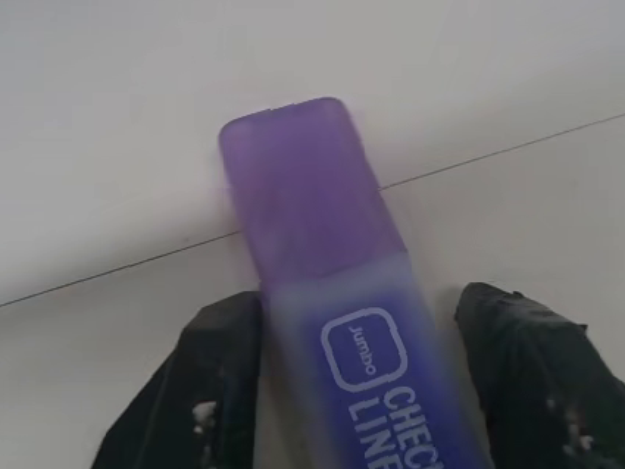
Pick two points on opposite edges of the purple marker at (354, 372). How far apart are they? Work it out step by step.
Real size ≈ 2.4 cm
Edge pixels: (296, 390), (439, 347)
Size in the image = √((439 - 296)² + (390 - 347)²) = 149 px
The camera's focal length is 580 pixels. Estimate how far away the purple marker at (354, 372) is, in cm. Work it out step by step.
Depth = focal length × real size / size in the image = 580 × 2.4 / 149 = 9.3 cm
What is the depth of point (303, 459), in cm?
10.3
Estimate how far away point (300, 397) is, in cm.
9.5
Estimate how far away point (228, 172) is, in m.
0.110
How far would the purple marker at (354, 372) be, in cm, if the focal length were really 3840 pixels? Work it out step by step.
Depth = focal length × real size / size in the image = 3840 × 2.4 / 149 = 61.9 cm
